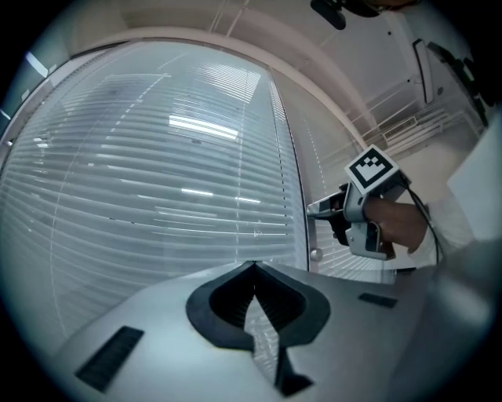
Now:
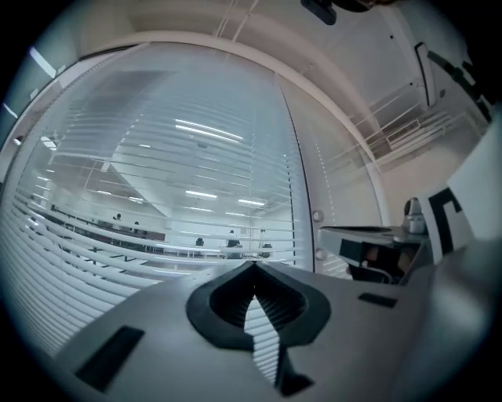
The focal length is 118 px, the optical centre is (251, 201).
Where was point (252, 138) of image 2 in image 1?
[246, 134]
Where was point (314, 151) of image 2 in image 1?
[309, 147]
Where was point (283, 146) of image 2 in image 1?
[278, 142]
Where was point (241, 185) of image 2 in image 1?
[233, 182]
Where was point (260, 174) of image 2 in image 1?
[254, 171]
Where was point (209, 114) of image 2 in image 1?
[201, 109]
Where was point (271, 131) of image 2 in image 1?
[265, 126]
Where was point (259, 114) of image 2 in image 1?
[253, 109]
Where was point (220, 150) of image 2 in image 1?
[212, 146]
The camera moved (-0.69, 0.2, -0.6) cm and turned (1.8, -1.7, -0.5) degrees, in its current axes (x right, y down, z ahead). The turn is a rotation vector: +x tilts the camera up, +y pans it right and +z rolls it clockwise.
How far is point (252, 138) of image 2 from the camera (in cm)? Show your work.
Same point in image 1: (246, 134)
Lens distortion: too large to triangulate
Depth ≈ 30.9 cm
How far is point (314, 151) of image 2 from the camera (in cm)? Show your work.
Same point in image 1: (309, 147)
Lens distortion: too large to triangulate
Depth ≈ 45.4 cm
